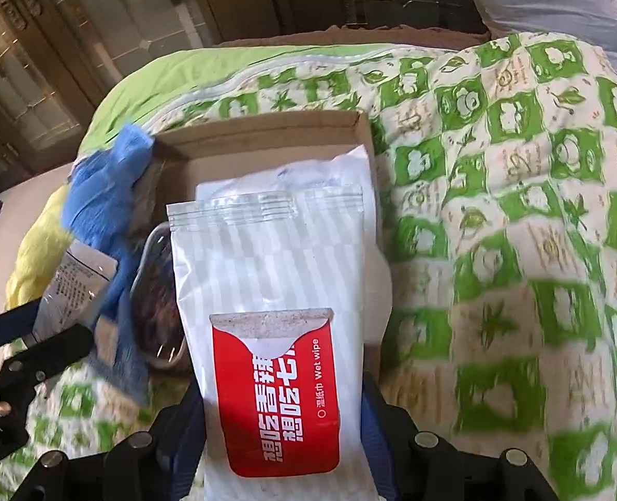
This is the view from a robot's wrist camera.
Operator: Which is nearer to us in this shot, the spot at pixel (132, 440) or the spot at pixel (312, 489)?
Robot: spot at pixel (132, 440)
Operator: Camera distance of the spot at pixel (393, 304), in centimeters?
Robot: 19.0
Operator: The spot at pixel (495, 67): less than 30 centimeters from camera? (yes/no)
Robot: Yes
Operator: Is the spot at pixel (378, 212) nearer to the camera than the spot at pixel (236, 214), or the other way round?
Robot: spot at pixel (236, 214)
